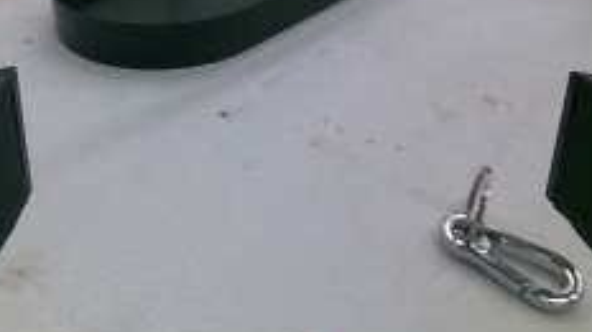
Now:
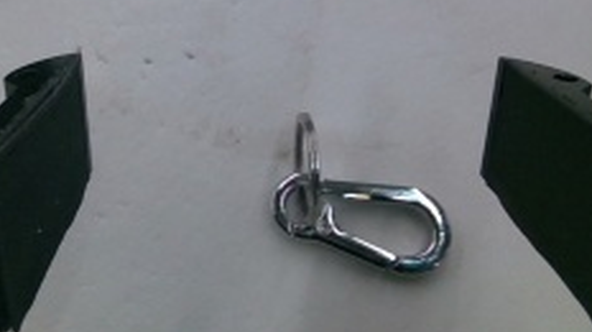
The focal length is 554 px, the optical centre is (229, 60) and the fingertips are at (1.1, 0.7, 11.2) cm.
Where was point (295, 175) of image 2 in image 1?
[463, 215]
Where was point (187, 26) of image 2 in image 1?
[403, 133]
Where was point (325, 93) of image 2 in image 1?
[496, 190]
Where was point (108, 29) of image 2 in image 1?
[348, 119]
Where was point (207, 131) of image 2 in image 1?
[403, 185]
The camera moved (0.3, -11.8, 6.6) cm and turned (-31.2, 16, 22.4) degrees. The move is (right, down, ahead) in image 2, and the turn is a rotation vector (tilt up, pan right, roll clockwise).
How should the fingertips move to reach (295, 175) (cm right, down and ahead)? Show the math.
In image 1: (463, 215)
Lens distortion: small
Without the rotation = (463, 215) rotated by (31.2, -16, -22.4) degrees = (281, -157)
Disparity in y = -157 − 175 = -332 px
Pixels from centre = -157 − 60 = -217 px
Depth = (focal length × move down − pixels from centre × move ahead) ÷ disparity = (554 × (-11.8) − (-217) × 6.6) ÷ (-332) = (-6537.2 − (-1432.2)) ÷ (-332) = -5105 ÷ (-332) = 15.4 cm
Right of the camera = (x − centre x) × depth ÷ focal length = (295 − 229) × 15.4 ÷ 554 = 1.8 cm
Down from the camera = (y − centre y) × depth ÷ focal length = (175 − 60) × 15.4 ÷ 554 = 3.2 cm
From the fingertips = (right, down, depth) − fingertips = (1.8, 3.2, 15.4) − (1.1, 0.7, 11.2) = (0.7, 2.5, 4.2) cm
Between the fingers? no
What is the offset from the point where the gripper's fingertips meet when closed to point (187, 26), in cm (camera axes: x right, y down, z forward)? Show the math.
In image 1: (403, 133)
Lens distortion: small
Without the rotation = (403, 133) rotated by (31.2, -16, -22.4) degrees = (205, -221)
Disparity in y = -221 − 26 = -247 px
Pixels from centre = -221 − 60 = -281 px
Depth = (focal length × move down − pixels from centre × move ahead) ÷ disparity = (554 × (-11.8) − (-281) × 6.6) ÷ (-247) = (-6537.2 − (-1854.6)) ÷ (-247) = -4682.6 ÷ (-247) = 19.0 cm
Right of the camera = (x − centre x) × depth ÷ focal length = (187 − 229) × 19.0 ÷ 554 = -1.4 cm
Down from the camera = (y − centre y) × depth ÷ focal length = (26 − 60) × 19.0 ÷ 554 = -1.2 cm
From the fingertips = (right, down, depth) − fingertips = (-1.4, -1.2, 19.0) − (1.1, 0.7, 11.2) = (-2.5, -1.9, 7.8) cm
Between the fingers? no
